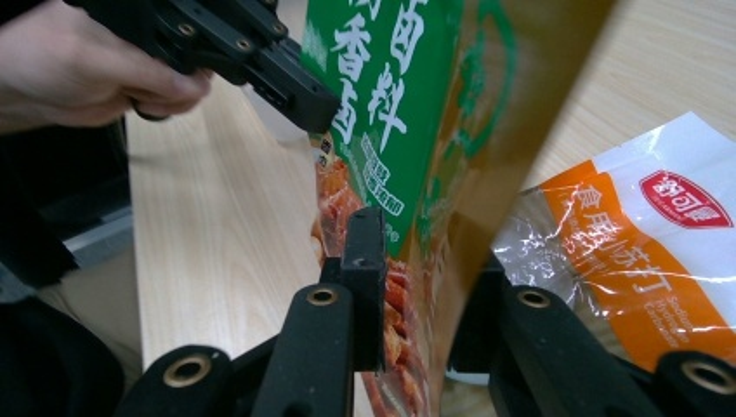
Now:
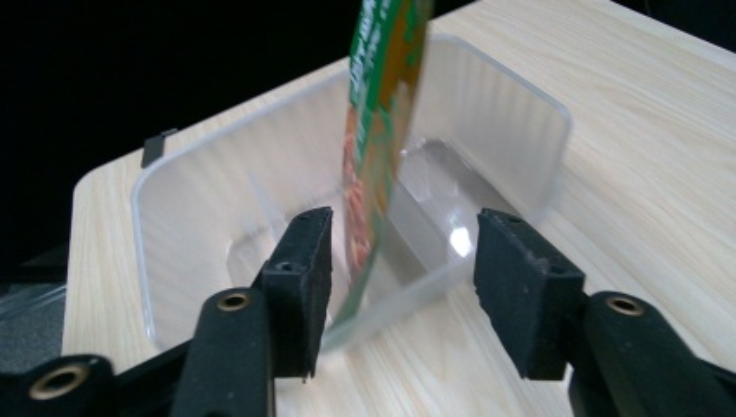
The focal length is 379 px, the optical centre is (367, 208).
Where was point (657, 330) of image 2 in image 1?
on the gripper
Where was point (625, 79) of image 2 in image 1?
out of view
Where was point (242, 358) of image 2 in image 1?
on the gripper
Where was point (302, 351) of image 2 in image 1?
on the gripper
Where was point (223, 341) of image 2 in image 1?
on the gripper
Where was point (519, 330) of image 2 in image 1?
on the gripper
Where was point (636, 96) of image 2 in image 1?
out of view
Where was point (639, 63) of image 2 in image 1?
out of view
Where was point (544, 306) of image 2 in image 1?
on the gripper
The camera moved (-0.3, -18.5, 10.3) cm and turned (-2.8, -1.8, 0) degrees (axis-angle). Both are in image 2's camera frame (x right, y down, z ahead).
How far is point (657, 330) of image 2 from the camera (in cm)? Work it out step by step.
Same point in image 1: it moves with the camera, so can't triangulate
Depth by eye ≈ 6.0 cm
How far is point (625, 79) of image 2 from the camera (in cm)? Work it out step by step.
Same point in image 1: out of view, so can't triangulate
Depth by eye ≈ 33.6 cm
